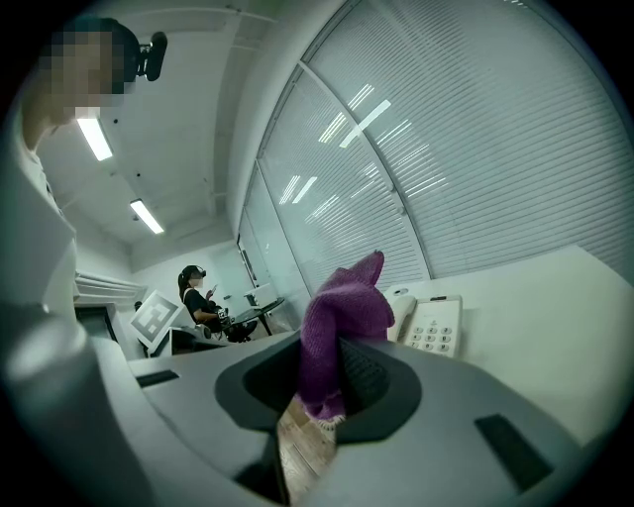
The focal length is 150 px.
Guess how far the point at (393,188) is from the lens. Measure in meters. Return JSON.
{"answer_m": 0.563}
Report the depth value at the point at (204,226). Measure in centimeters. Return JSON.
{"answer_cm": 381.5}
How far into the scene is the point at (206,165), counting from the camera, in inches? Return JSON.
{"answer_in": 86.8}
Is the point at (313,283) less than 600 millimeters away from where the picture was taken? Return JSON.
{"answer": false}
